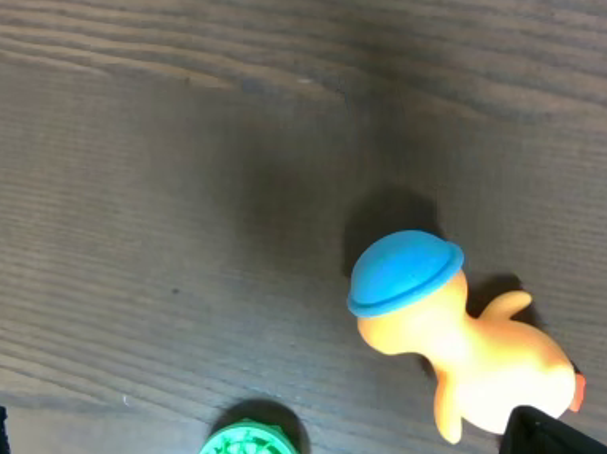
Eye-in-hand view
**how big is the blue cap lengthwise**
1.9 inches.

**Checking: how far is the blue cap from my camera right now?**
8.4 inches.

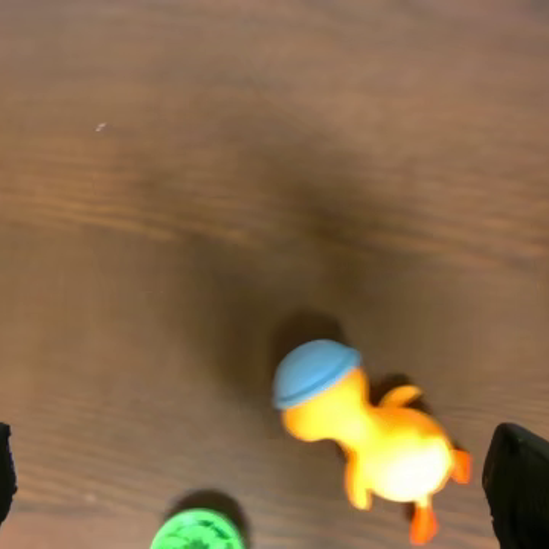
**Checking: how far is the blue cap from my camera right now?**
10.5 inches.

